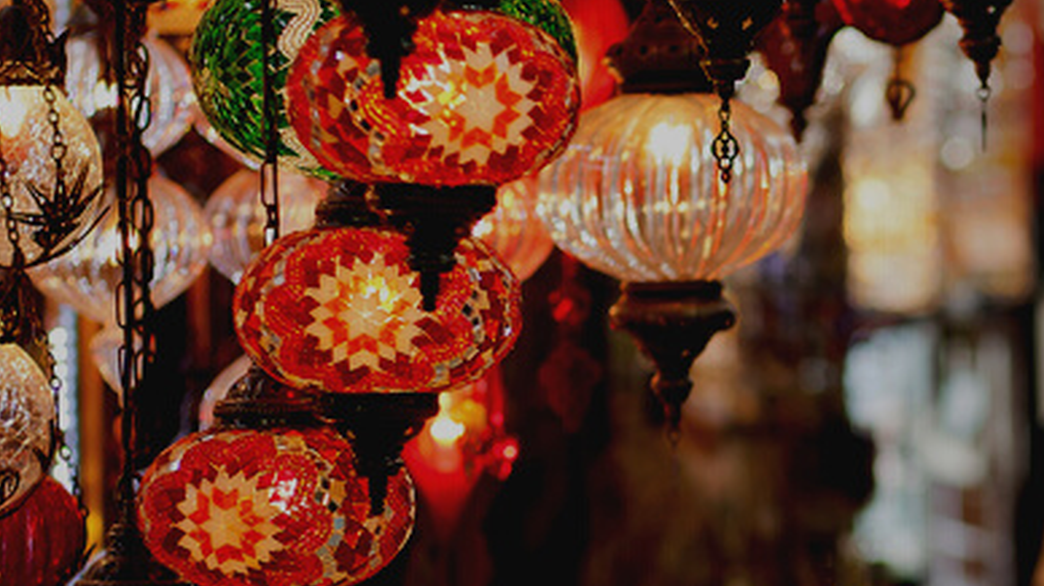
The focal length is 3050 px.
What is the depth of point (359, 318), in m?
2.11
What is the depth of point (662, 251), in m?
2.58
